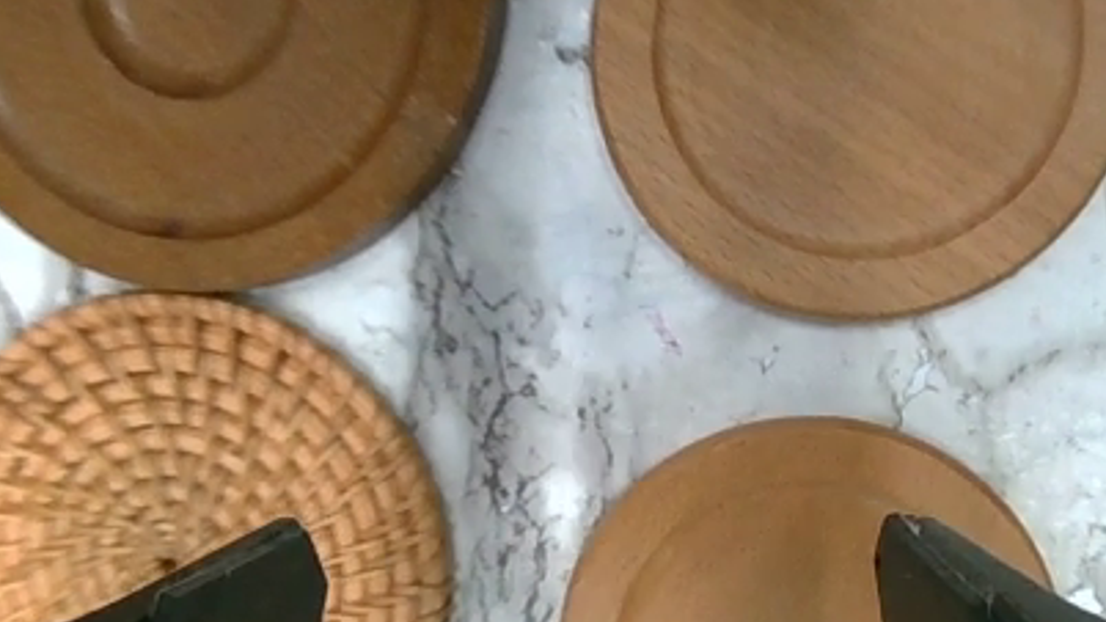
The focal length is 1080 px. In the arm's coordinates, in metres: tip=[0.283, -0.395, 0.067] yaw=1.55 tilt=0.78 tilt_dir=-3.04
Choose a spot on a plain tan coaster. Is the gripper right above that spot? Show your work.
Plain tan coaster: pixel (873, 6)
Where the gripper would land: (635, 485)
Gap right in the picture: about 0.040 m
Gap up in the picture: about 0.081 m
Picture right, in the arm's axes = (cos(yaw), sin(yaw)) = (cos(1.55), sin(1.55)) = (0.021, 1.000)
Picture up, in the arm's axes = (-sin(yaw), cos(yaw)) = (-1.000, 0.021)
Move = gap right * picture right + gap up * picture up = 0.040 * (0.021, 1.000) + 0.081 * (-1.000, 0.021) = (-0.080, 0.042) m
Target = tip + move = (0.283, -0.395) + (-0.080, 0.042) = (0.203, -0.353) m
Distance to move = sqrt((-0.080)^2 + 0.042^2) = 0.090 m
Lined up (within 0.02 m)? 0.090 >= 0.02, so no
